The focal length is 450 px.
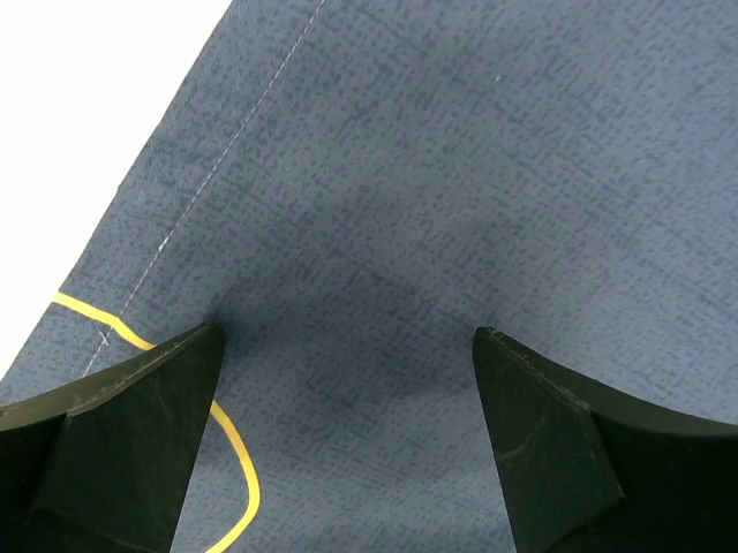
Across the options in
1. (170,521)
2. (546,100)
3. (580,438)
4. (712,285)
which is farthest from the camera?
(712,285)

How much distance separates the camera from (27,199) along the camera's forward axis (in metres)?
0.132

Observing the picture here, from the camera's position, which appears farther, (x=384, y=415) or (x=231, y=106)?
(x=384, y=415)

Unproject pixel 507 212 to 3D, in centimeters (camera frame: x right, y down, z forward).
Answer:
(4.5, -2.2, 14.0)

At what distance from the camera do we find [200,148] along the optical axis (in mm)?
130

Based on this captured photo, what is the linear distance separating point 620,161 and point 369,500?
0.469ft

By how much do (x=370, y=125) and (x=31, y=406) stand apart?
0.105 meters

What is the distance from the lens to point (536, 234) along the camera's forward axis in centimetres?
14.2

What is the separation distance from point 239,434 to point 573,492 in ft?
0.361

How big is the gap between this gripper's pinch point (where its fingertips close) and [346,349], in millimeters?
5

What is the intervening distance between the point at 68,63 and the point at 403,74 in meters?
0.094

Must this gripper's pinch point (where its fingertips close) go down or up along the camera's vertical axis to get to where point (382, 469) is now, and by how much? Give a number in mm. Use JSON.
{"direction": "down", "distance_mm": 49}

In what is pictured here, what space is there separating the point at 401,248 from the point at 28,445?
0.339ft

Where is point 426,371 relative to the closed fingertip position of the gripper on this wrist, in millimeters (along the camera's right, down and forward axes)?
(26, 12, 2)

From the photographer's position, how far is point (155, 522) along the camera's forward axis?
104mm

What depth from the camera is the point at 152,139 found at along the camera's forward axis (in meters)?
0.128

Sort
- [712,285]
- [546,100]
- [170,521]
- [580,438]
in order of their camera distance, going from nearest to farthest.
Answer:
[580,438] → [170,521] → [546,100] → [712,285]

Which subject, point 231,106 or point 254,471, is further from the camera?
point 254,471

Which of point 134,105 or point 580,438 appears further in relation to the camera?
point 134,105

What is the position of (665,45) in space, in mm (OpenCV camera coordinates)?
(88, -70, 130)

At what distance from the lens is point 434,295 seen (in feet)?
0.477

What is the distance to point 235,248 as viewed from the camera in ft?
0.453

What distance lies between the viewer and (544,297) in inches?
5.83

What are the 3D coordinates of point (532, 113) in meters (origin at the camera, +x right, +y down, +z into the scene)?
(0.050, -0.051, 0.133)

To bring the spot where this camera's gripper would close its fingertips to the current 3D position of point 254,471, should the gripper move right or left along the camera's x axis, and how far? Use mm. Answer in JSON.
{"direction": "left", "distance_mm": 33}

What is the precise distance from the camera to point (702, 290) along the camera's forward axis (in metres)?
0.153

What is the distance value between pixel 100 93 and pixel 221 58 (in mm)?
37
